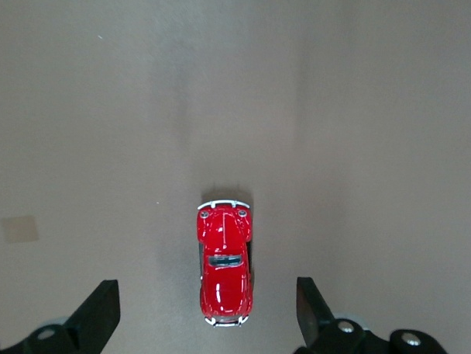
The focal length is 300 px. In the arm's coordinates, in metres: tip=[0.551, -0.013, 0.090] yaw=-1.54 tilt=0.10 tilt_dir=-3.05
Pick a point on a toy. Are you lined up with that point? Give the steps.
Toy: pixel (225, 264)
Going straight down, the gripper lands at: (214, 230)
Offset right in the image ≈ 0.007 m
Offset up in the image ≈ -0.026 m
Image right, in the arm's axes = (cos(yaw), sin(yaw)) = (cos(-1.54), sin(-1.54)) = (0.031, -1.000)
Image up, in the arm's axes = (-sin(yaw), cos(yaw)) = (1.000, 0.031)
Move = offset right * image right + offset up * image up = 0.007 * (0.031, -1.000) + (-0.026) * (1.000, 0.031) = (-0.026, -0.008) m
New position = tip + move = (0.551, -0.013) + (-0.026, -0.008) = (0.525, -0.021) m
Distance to move = sqrt((-0.026)^2 + (-0.008)^2) = 0.027 m
Lined up (within 0.02 m)? 0.027 >= 0.02, so no
